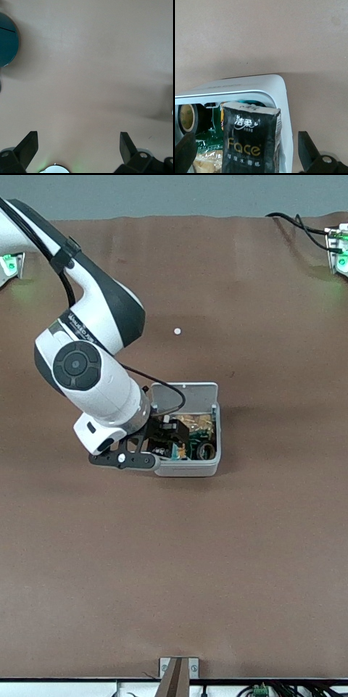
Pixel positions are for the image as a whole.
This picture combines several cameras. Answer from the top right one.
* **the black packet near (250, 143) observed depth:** 6 inches.
